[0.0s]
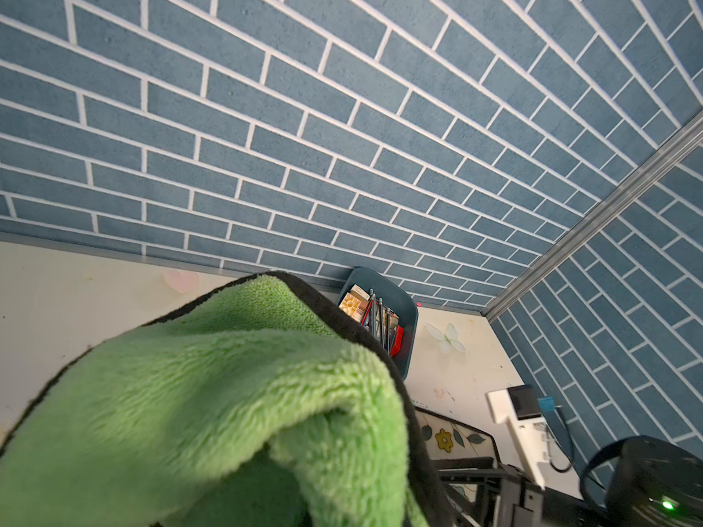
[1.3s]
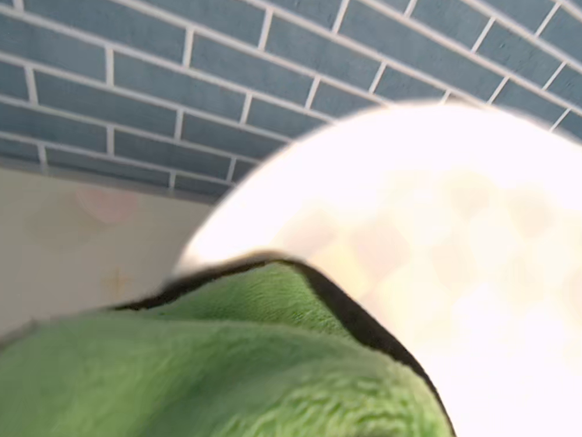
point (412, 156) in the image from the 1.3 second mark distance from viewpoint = 6 in
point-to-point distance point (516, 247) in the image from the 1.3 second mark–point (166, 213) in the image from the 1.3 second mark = 16 in
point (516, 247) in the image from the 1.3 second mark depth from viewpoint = 6 in
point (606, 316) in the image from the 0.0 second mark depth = 26 in
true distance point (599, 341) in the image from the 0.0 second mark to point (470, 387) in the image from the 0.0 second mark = 12 in
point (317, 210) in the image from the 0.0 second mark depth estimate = 20 in
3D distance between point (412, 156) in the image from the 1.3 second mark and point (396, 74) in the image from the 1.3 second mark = 13 in
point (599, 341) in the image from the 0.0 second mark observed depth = 26 in
